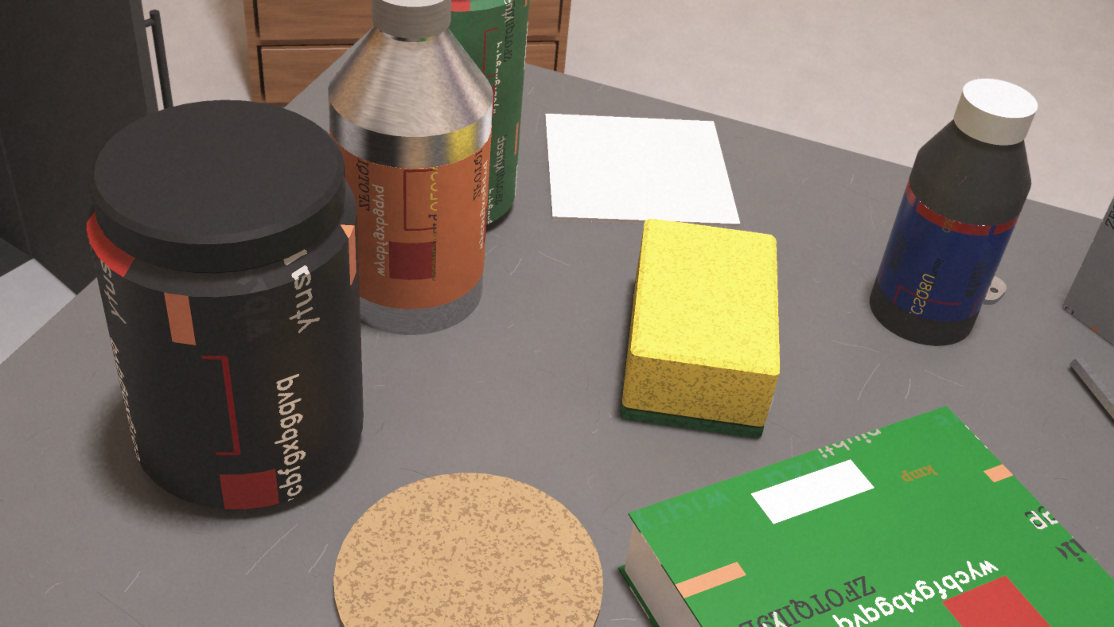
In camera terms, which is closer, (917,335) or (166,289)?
(166,289)

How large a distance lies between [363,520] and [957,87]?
228.6cm

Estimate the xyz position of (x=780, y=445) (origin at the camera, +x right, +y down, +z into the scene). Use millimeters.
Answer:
(92, 54, 500)

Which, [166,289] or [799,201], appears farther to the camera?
[799,201]

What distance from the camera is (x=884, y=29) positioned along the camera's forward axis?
2651 millimetres

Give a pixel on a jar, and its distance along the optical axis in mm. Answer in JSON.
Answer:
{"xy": [231, 299], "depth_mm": 380}

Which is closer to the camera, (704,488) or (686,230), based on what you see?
(704,488)

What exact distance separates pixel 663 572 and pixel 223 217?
186 mm

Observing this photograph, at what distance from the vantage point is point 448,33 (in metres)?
0.471

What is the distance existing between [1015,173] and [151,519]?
367mm

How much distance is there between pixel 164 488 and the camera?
1.469 feet

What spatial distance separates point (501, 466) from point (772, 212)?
225mm

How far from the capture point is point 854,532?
1.400 feet

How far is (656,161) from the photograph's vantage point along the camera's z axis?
2.116ft

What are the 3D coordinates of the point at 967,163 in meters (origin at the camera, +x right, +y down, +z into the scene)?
(0.169, -0.062, 0.500)

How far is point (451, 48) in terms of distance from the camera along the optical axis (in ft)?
1.541

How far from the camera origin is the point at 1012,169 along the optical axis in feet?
1.641

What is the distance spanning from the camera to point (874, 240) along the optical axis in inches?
24.07
